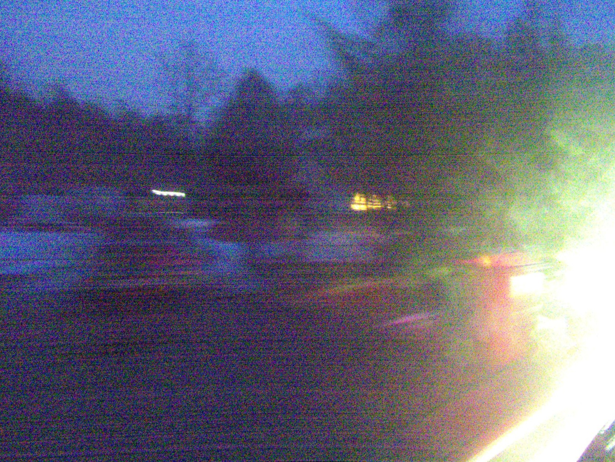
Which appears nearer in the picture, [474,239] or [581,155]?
[474,239]

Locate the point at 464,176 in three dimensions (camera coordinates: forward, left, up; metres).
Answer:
(9.92, -4.15, 1.37)

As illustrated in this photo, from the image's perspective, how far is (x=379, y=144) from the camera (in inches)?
310

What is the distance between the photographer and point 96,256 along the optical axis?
5328mm

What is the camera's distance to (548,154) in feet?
37.3

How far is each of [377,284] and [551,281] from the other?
368cm

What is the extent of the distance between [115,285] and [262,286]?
272 cm

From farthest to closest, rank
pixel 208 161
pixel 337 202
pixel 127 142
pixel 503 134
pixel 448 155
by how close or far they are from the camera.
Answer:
pixel 127 142 → pixel 208 161 → pixel 503 134 → pixel 448 155 → pixel 337 202

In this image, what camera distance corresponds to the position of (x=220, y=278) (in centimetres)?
835

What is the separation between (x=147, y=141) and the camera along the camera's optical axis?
62204mm

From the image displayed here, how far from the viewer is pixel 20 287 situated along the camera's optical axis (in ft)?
22.5

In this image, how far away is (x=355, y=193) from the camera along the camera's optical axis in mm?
7599

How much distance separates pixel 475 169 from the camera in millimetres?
9777

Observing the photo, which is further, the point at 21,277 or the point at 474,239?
the point at 474,239

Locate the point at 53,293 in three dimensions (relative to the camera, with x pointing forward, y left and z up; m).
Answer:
(6.59, 4.29, -1.02)

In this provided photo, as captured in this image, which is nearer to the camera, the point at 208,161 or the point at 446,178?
the point at 446,178

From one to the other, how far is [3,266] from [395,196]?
29.9 feet

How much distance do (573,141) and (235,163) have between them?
44.1ft

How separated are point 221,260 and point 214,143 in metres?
11.1

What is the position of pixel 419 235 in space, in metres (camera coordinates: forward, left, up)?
(8.38, -2.48, -0.10)

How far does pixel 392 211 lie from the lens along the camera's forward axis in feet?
25.4

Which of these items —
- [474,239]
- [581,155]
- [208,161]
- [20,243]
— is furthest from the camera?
[208,161]

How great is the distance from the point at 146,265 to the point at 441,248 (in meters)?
6.18
